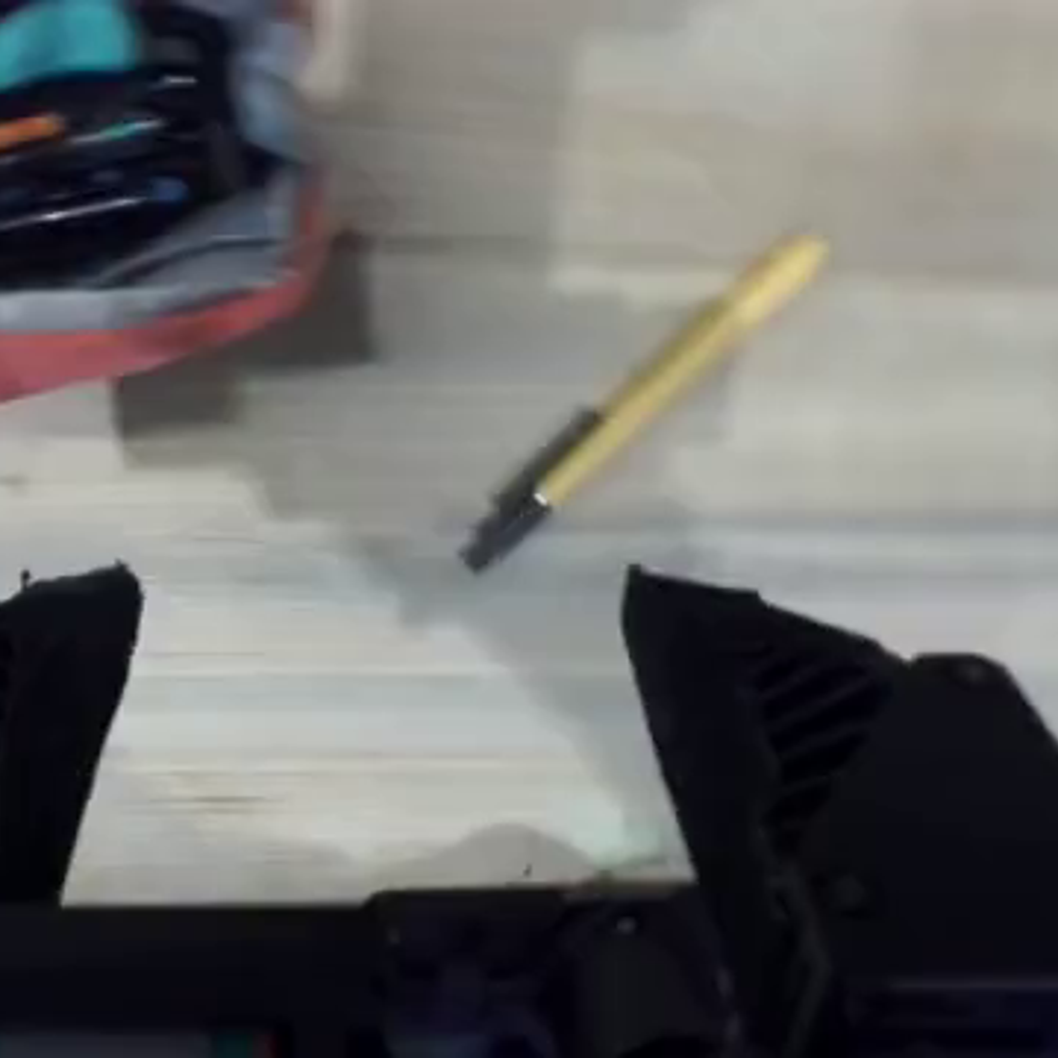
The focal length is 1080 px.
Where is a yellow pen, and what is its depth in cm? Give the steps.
Position in the image: (648, 398)
Edge pixels: (462, 554), (819, 239)
Size in the image = √((819 - 462)² + (554 - 239)²) = 476 px
Actual size ≈ 14.5 cm
Distance = focal length · actual size / size in the image = 1080 · 14.5 / 476 = 32.9 cm
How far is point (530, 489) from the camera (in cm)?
35.0
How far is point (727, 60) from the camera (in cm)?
30.2
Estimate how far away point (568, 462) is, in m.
0.340
